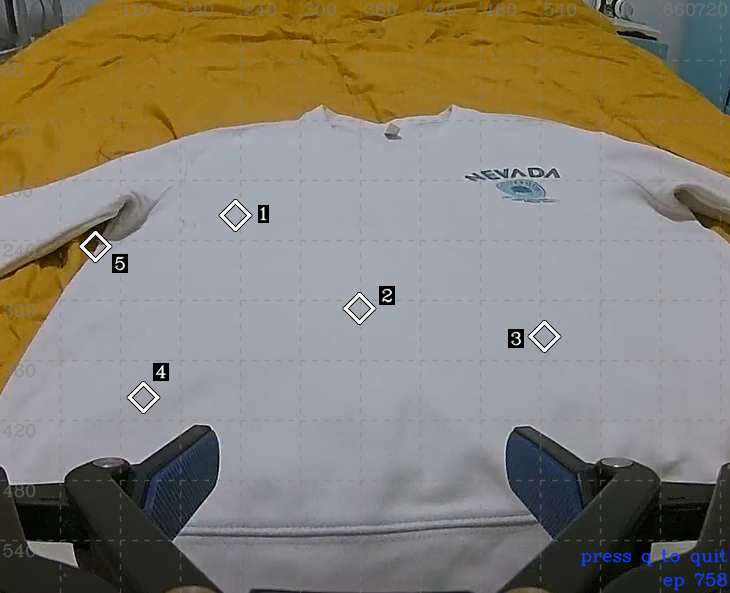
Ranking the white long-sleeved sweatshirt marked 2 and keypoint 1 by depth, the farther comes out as keypoint 1.
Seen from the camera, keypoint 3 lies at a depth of 30.8 cm.
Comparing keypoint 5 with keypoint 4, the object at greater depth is keypoint 5.
